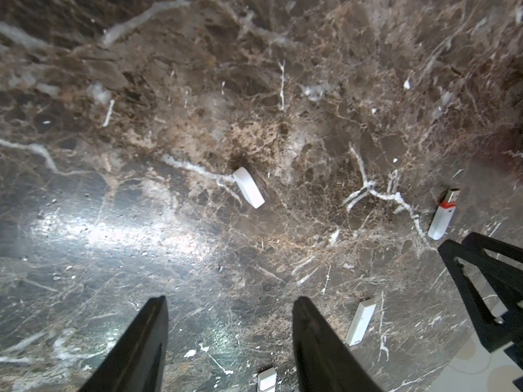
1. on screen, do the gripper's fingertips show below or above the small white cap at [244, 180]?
below
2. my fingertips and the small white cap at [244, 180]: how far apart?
64 millimeters
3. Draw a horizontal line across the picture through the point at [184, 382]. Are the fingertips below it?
no
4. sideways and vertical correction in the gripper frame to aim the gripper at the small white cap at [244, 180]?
9 millimeters right, then 20 millimeters up
